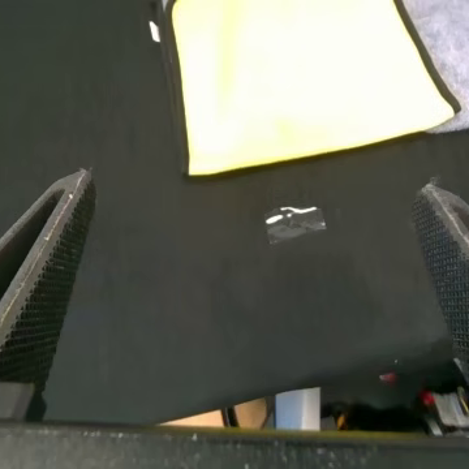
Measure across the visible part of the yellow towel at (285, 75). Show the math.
Real size ≈ 28.3 cm
Opposite edges: (182, 88), (421, 60)
Size in pixels = sqrt((421 - 182)^2 + (88 - 60)^2) = 241 px
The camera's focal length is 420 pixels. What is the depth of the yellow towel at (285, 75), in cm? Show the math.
Depth = focal length * real size / size in pixels = 420 * 28.3 / 241 = 49.3 cm
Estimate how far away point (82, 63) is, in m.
0.515
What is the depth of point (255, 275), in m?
0.412
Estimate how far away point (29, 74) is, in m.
0.509
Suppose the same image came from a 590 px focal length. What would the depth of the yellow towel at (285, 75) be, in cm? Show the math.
Depth = focal length * real size / size in pixels = 590 * 28.3 / 241 = 69.3 cm
